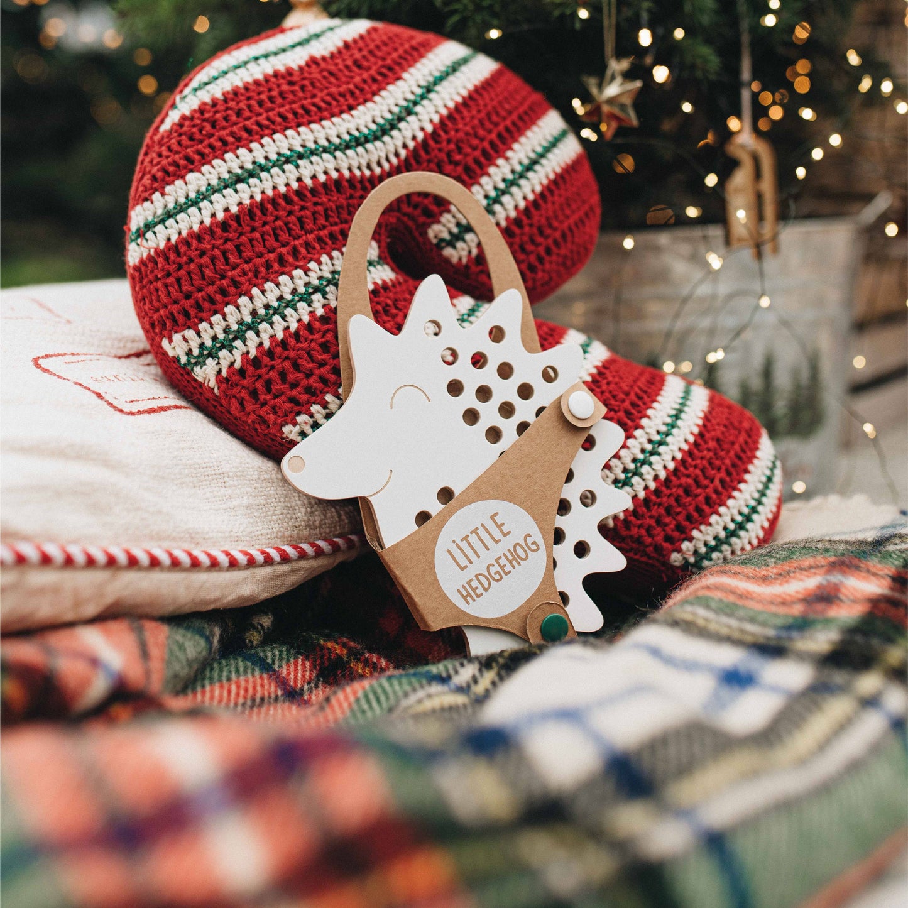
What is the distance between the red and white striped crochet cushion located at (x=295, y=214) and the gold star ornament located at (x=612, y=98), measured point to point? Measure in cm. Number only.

27.1

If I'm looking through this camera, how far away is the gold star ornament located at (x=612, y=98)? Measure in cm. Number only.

70.9

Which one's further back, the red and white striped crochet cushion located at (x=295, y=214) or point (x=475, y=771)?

red and white striped crochet cushion located at (x=295, y=214)

